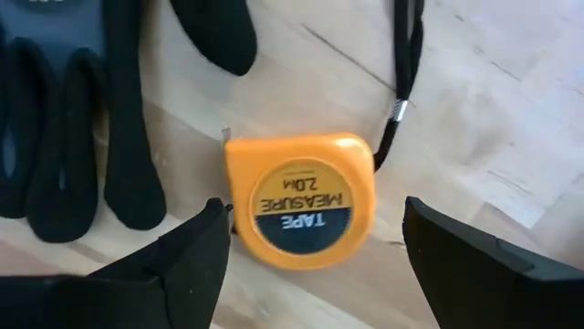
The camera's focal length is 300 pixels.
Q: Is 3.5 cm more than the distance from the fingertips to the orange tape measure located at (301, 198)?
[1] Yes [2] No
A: [1] Yes
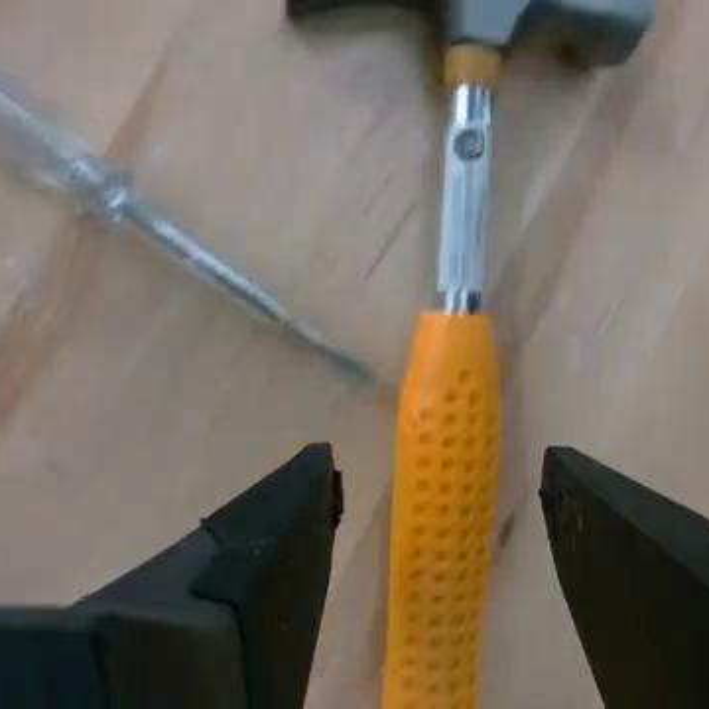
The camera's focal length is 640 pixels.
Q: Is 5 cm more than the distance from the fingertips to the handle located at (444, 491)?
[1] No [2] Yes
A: [2] Yes
